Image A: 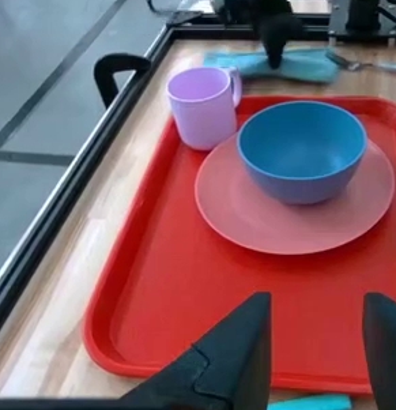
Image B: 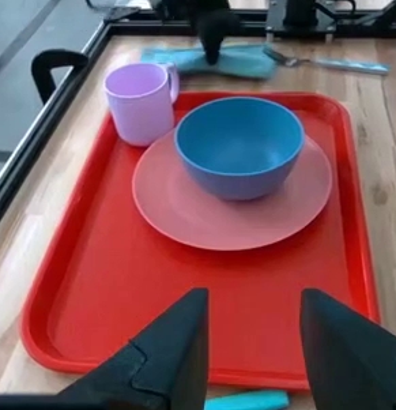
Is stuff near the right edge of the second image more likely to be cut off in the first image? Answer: yes
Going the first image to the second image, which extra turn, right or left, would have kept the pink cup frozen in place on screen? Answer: left
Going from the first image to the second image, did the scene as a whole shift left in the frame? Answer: yes
